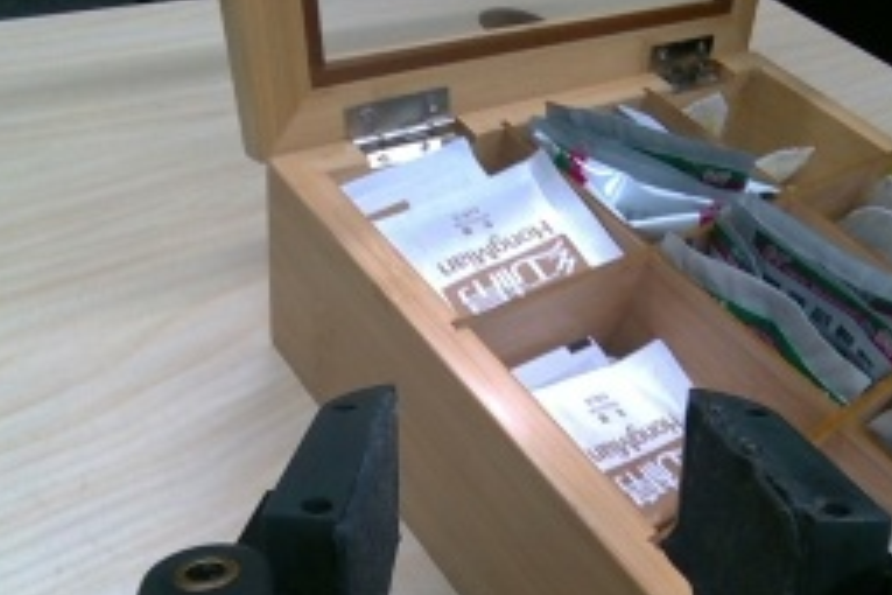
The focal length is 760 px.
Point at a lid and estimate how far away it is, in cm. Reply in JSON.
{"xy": [585, 36], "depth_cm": 26.8}
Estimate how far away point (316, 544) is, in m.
0.074
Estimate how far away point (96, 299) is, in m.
0.268
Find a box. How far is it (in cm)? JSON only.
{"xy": [533, 533], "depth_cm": 17.3}
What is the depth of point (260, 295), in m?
0.283
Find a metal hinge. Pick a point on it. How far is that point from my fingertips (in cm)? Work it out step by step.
Where the fingertips would meet: pixel (544, 463), depth ≈ 11.4 cm
Metal hinge: pixel (400, 127), depth ≈ 23.6 cm
Forward = object depth - fingertip depth = 23.6 - 11.4 = 12.2 cm
Right of the fingertips ≈ -3.4 cm
Down from the fingertips ≈ -9.6 cm
Straight-line distance = √(forward² + right² + down²) = √(12.2² + (-3.4)² + (-9.6)²) = 15.9 cm
